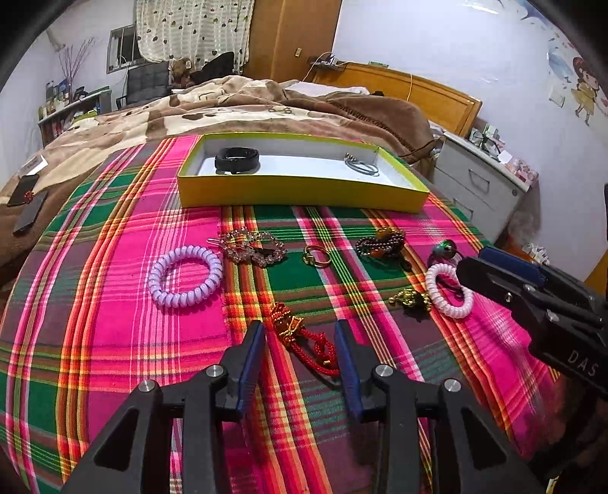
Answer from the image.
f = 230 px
farther from lens, the spot at pixel (311, 373) or the spot at pixel (303, 306) ... the spot at pixel (303, 306)
the spot at pixel (231, 292) ↔ the spot at pixel (248, 319) distance ... 0.02 m
farther from lens, the spot at pixel (250, 69) or the spot at pixel (248, 319) ... the spot at pixel (250, 69)
camera range to the spot at pixel (315, 344) ... 0.13 m
the spot at pixel (250, 69) to the spot at pixel (303, 306) straight line ... 2.64 m
the spot at pixel (231, 292) camera range ... 0.15 m
depth to the spot at pixel (286, 155) ... 0.32 m
